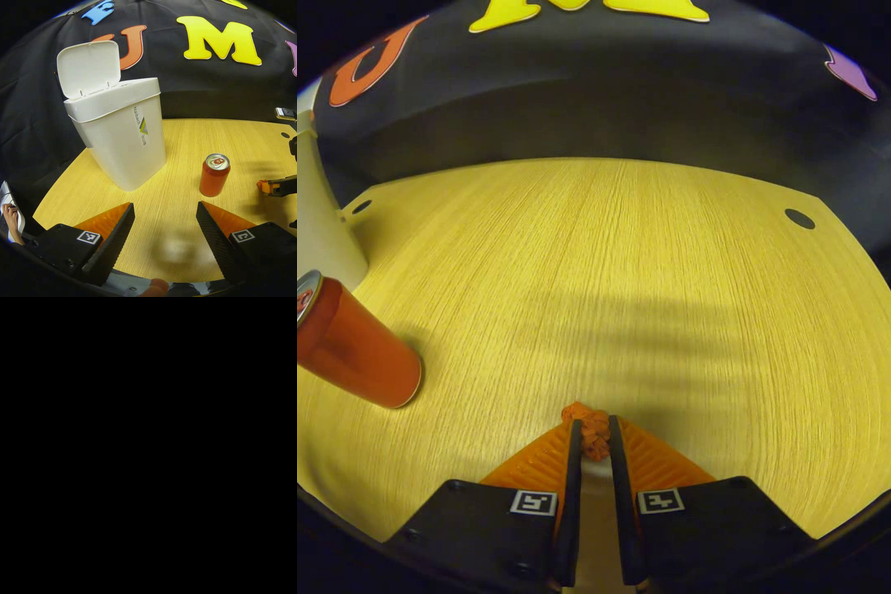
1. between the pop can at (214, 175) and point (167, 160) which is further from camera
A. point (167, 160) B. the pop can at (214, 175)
A
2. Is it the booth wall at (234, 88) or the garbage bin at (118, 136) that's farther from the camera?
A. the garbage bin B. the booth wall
B
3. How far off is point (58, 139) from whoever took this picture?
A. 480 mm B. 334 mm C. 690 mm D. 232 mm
C
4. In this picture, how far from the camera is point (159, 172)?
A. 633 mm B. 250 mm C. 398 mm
C
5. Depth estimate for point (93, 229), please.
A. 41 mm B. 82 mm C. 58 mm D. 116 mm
B
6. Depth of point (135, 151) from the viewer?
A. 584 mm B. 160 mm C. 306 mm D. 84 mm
C
